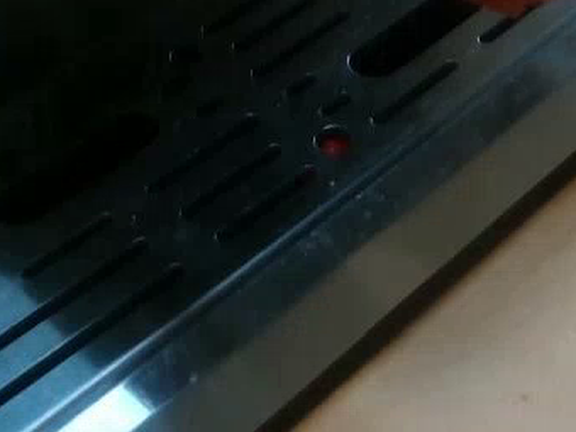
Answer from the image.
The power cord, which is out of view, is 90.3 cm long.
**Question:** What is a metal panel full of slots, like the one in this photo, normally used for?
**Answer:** It normally lets liquid or air pass through while supporting things on top.

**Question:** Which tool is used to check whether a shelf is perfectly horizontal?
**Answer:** A spirit level is used to check whether a shelf is horizontal.

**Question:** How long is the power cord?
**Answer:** The power cord is 90.3 cm long.

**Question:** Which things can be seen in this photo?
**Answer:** There is a shiny slotted metal panel with a red spot showing through a round hole, a pale beige surface at the lower right, and part of an orange-red object at the top edge.

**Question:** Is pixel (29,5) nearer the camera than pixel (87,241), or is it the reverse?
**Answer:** Pixel (87,241)

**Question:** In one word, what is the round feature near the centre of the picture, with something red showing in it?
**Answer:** Hole

